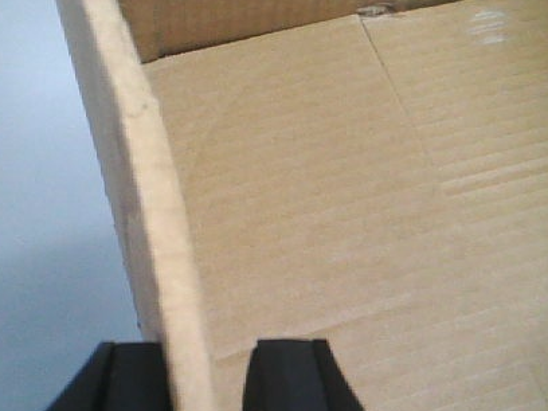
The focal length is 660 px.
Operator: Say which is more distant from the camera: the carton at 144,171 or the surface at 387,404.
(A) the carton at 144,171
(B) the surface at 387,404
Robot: (B)
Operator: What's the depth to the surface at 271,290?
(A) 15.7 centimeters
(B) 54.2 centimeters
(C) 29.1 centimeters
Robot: (C)
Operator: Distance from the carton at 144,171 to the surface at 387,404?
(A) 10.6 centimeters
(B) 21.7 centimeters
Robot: (B)
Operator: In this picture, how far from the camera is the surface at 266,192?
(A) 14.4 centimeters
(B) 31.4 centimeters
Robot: (B)
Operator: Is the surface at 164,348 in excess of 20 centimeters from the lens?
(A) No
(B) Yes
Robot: (A)
